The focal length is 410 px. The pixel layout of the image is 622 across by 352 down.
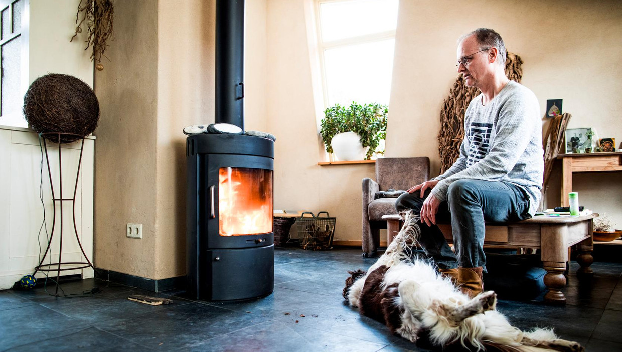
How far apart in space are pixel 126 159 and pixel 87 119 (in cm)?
33

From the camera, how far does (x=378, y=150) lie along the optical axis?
478 centimetres

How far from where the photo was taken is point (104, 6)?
266cm

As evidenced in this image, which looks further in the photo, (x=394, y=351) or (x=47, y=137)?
(x=47, y=137)

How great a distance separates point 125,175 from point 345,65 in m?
3.31

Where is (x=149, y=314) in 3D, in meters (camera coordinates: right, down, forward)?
(-0.70, 0.60, 1.78)

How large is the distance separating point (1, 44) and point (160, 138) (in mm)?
2244

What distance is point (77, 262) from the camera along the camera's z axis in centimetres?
242

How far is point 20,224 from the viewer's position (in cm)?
243

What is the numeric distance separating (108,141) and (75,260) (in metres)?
0.79

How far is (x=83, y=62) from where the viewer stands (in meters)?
2.75

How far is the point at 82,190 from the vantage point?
2672mm

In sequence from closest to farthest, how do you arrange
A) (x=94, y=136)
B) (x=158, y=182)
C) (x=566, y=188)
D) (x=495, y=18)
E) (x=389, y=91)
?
(x=158, y=182)
(x=94, y=136)
(x=566, y=188)
(x=495, y=18)
(x=389, y=91)

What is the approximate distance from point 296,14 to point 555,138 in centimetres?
312

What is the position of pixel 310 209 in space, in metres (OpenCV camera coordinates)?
(-0.01, 0.39, 4.85)

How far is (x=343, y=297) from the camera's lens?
204cm

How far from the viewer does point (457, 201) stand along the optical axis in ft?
5.54

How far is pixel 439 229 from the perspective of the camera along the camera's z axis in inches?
76.6

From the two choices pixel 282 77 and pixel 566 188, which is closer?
pixel 566 188

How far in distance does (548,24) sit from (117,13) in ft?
12.0

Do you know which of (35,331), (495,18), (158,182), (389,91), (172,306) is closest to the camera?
(35,331)

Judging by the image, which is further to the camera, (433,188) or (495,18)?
(495,18)

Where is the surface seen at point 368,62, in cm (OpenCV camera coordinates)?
(70, -136, 493)
